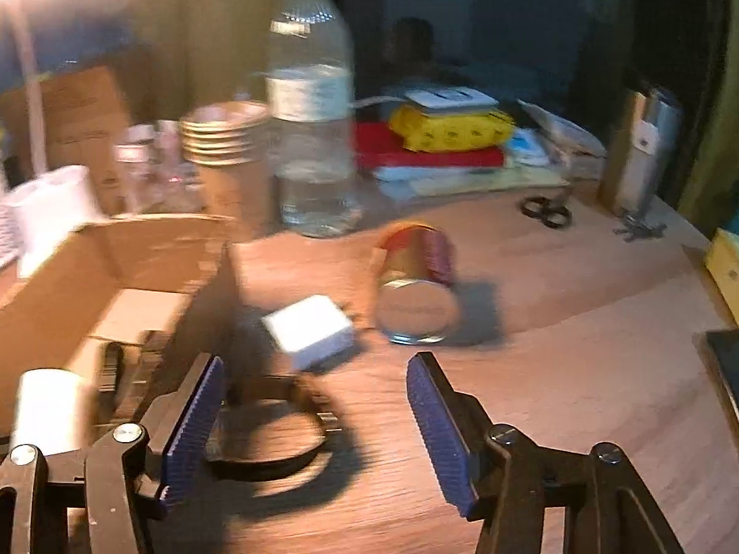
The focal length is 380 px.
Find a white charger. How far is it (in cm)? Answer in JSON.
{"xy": [311, 329], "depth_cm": 22.3}
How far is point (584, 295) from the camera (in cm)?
25.3
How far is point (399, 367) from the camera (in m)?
0.222
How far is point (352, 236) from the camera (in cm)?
33.8
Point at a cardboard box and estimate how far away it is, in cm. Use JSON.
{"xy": [95, 287], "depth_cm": 25.4}
